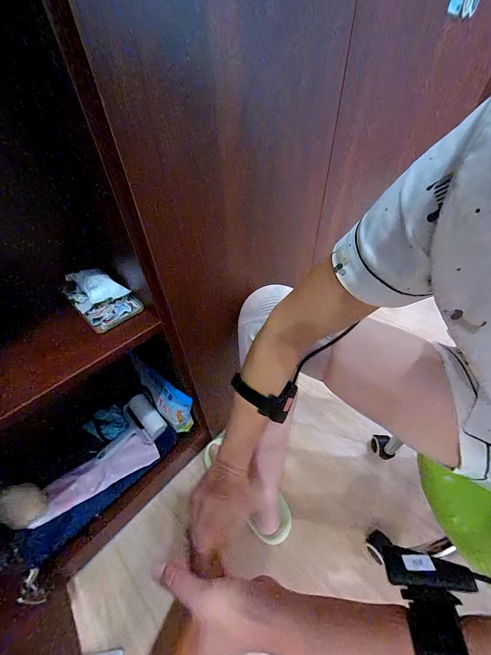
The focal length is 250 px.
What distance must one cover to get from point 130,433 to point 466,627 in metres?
0.602

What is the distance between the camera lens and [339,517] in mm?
597

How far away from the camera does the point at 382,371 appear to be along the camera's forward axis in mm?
394

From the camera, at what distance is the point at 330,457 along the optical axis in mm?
683

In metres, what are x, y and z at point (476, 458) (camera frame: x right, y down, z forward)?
(0.321, 0.182, 0.350)

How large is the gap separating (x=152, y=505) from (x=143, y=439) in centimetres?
17.3

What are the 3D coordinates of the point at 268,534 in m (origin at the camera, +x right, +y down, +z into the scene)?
(0.049, 0.440, 0.535)

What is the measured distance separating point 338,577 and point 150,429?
50.3cm

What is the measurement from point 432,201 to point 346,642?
0.353 metres

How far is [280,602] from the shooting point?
23.9cm

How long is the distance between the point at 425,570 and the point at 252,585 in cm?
16.5

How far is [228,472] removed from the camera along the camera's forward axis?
0.382m

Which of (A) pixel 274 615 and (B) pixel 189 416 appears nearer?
(A) pixel 274 615

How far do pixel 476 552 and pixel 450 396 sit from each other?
0.200 metres

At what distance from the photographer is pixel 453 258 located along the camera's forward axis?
17.8cm

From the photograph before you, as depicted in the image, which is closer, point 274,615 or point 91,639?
point 274,615

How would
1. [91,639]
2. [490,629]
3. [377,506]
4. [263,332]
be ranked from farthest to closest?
[377,506]
[91,639]
[263,332]
[490,629]

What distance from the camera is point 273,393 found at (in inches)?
14.81

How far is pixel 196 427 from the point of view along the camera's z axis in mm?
633

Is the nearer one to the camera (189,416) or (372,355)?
(372,355)

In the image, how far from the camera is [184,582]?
253 mm

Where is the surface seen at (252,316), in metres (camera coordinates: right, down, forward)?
(0.012, -0.019, 0.442)

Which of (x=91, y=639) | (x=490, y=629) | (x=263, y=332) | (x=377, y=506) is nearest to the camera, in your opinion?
(x=490, y=629)
